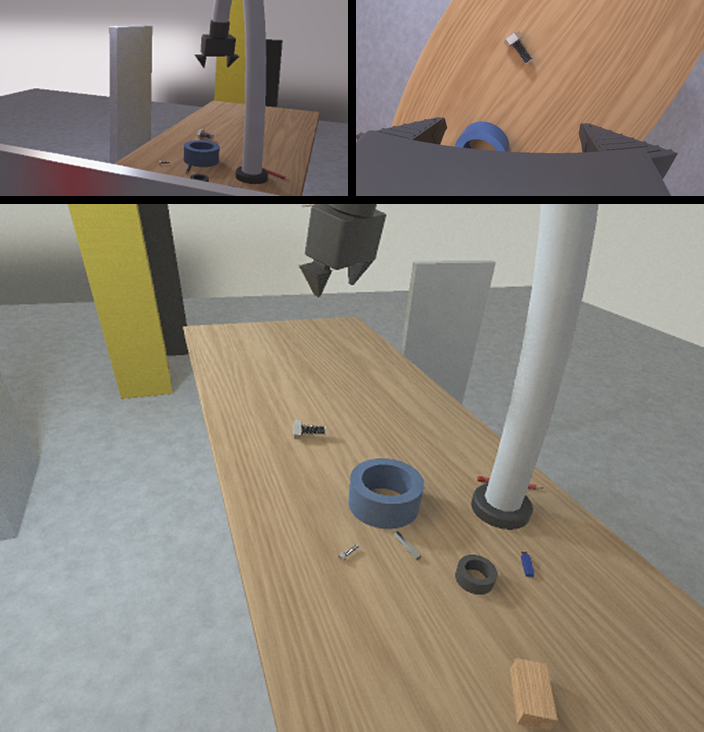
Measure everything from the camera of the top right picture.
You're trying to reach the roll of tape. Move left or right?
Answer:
left
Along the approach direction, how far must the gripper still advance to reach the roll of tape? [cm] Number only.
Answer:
18.9
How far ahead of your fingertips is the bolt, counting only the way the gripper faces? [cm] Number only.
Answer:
24.9
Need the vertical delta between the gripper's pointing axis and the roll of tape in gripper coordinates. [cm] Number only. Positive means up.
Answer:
-16.2
